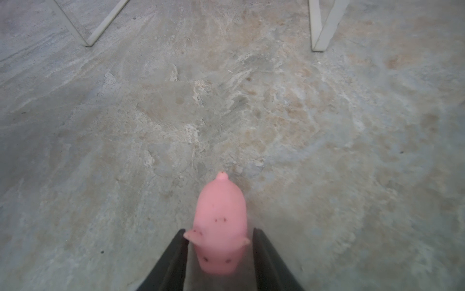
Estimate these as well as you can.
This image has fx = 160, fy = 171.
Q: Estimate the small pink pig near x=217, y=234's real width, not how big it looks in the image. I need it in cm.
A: 3.0
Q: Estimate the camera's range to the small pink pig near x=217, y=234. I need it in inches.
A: 3.3
